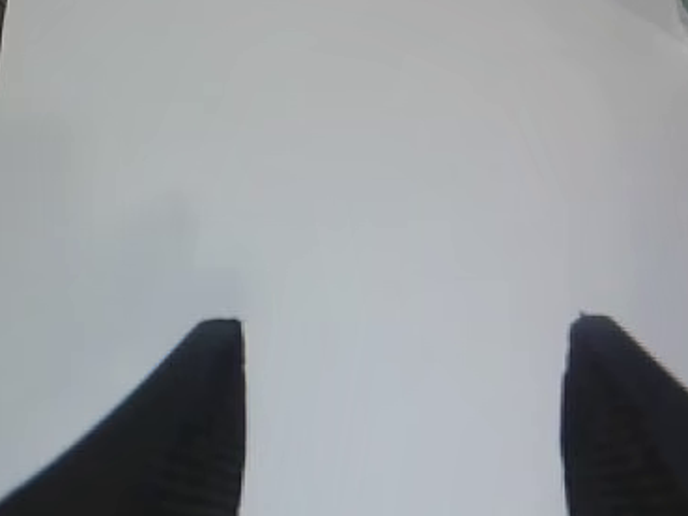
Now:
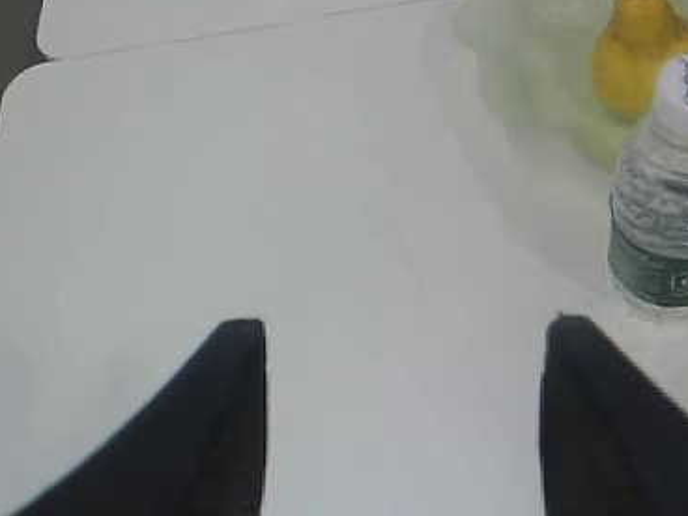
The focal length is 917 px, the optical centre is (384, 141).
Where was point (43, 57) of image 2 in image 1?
out of view
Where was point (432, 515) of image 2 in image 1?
[480, 235]
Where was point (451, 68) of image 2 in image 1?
out of view
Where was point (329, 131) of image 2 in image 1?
out of view
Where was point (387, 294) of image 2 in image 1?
[439, 27]
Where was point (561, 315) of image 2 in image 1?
[621, 48]
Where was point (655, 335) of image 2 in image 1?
out of view
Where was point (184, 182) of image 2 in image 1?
out of view
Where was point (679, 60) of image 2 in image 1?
out of view
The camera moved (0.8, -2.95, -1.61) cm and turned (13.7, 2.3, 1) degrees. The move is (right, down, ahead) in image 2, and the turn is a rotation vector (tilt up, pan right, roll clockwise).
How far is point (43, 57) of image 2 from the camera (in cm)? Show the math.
In image 1: out of view, so can't triangulate
Estimated depth ≈ 70.7 cm
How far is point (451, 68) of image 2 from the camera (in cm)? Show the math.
In image 1: out of view, so can't triangulate
Estimated depth ≈ 61.7 cm
